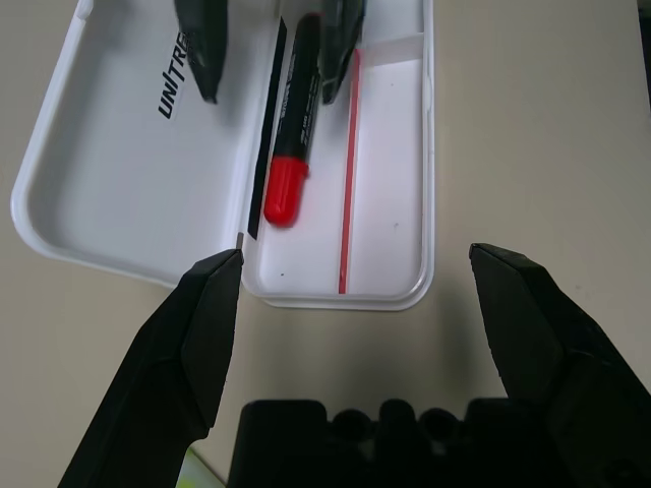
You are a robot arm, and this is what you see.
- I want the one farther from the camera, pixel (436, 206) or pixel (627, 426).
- Between pixel (436, 206) and pixel (627, 426), the greater distance from the camera belongs to pixel (436, 206).
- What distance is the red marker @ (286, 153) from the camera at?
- The distance from the camera to the red marker @ (286, 153) is 19.3 cm.
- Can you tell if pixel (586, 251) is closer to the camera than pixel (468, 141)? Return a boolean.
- True
